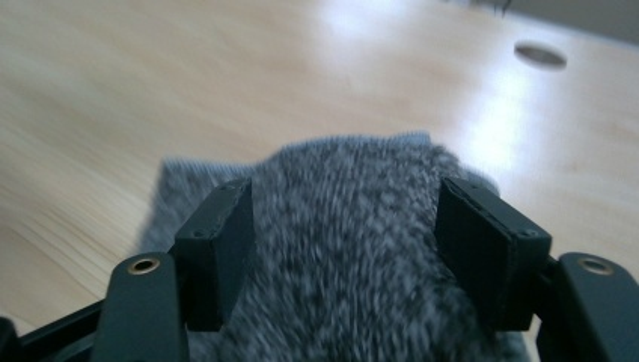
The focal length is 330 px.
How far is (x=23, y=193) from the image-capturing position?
170 mm

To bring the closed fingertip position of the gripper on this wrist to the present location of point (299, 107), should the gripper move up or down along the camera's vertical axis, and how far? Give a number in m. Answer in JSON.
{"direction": "up", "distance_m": 0.059}

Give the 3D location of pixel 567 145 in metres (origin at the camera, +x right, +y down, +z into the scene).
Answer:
(0.176, -0.025, 0.230)

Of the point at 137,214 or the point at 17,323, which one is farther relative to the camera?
the point at 137,214

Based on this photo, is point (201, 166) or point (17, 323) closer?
point (17, 323)

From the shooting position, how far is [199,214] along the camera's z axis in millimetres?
80

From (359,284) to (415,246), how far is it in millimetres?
24

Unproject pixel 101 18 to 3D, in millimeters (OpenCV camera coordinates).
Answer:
(-203, -152, 304)

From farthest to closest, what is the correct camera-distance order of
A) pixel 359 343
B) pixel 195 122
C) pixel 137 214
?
pixel 195 122 → pixel 137 214 → pixel 359 343

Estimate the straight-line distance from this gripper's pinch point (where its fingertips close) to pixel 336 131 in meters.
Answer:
0.12

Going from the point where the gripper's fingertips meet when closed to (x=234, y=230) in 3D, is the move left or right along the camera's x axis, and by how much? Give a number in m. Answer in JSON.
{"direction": "left", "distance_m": 0.031}

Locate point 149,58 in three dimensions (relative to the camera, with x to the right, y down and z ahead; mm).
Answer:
(-137, -100, 265)

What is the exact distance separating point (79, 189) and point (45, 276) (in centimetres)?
5.0

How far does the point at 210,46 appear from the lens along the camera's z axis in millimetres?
284

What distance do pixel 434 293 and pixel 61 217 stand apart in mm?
176

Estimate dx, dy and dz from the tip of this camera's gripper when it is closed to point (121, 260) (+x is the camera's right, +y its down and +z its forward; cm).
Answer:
(-10.0, 3.0, 3.8)

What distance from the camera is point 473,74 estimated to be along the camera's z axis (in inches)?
11.27

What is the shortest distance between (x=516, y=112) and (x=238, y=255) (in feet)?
0.82

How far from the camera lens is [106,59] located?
25.9 cm

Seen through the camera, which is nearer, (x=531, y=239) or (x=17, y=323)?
(x=531, y=239)

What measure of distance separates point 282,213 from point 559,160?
19.5 cm

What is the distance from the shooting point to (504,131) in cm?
23.5

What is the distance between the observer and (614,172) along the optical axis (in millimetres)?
215

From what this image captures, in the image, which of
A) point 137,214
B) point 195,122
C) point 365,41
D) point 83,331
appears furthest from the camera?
point 365,41

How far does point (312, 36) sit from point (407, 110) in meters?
0.13

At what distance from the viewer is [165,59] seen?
26.6 cm

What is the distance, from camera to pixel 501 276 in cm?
7.2
